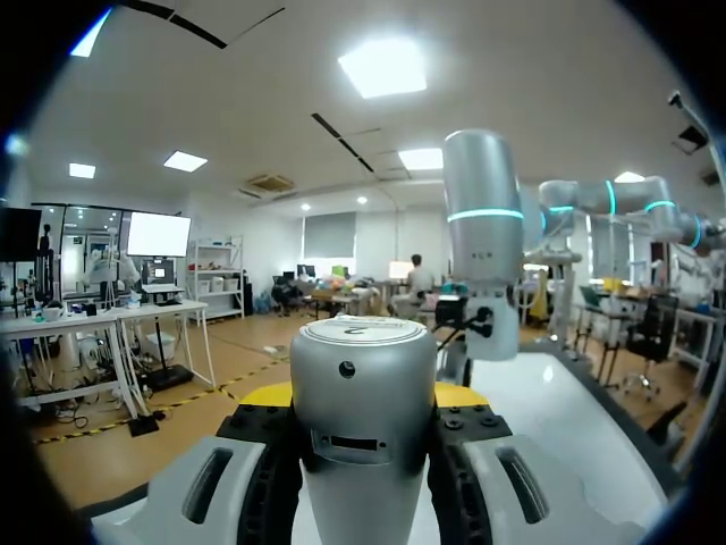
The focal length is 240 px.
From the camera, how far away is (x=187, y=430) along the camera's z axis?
98.1cm

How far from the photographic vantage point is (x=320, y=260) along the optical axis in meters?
5.577

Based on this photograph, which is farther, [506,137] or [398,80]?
[506,137]

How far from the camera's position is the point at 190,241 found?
11.913 ft

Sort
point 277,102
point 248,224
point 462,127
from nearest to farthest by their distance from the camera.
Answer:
1. point 277,102
2. point 462,127
3. point 248,224

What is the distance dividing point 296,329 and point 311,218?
2937 mm

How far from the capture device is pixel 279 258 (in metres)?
5.665

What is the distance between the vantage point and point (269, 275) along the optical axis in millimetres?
5403

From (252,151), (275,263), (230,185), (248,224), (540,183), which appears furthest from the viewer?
(275,263)

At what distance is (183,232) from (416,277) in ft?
11.288

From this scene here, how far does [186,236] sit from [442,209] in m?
4.747

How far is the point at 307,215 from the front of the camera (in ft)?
18.722

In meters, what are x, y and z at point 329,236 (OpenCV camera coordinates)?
(-0.919, -1.040, 5.517)

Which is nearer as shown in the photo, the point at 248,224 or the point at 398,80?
the point at 398,80

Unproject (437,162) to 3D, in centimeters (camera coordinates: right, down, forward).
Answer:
(99.8, -172.4, 310.8)

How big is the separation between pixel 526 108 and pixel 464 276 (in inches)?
101.48

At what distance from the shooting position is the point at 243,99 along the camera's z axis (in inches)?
61.55

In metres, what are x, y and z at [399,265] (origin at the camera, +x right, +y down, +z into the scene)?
(0.655, -0.339, 5.046)

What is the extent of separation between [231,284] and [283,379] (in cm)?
318.2

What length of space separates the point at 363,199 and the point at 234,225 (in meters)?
2.854

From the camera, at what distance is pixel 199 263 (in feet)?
12.627

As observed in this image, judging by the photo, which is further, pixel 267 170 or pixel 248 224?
pixel 248 224

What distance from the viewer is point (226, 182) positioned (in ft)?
11.587
